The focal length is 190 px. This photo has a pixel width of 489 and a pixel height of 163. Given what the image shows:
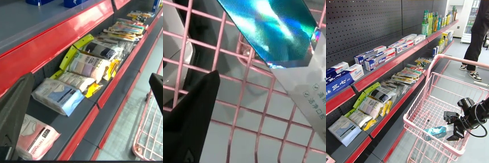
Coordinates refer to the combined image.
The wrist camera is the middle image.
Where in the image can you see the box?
(287,80)

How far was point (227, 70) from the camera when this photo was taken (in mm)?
767

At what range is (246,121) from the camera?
721mm

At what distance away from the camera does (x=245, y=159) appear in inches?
29.00

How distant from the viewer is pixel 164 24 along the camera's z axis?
559 millimetres

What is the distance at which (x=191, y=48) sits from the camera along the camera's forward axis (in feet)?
1.824
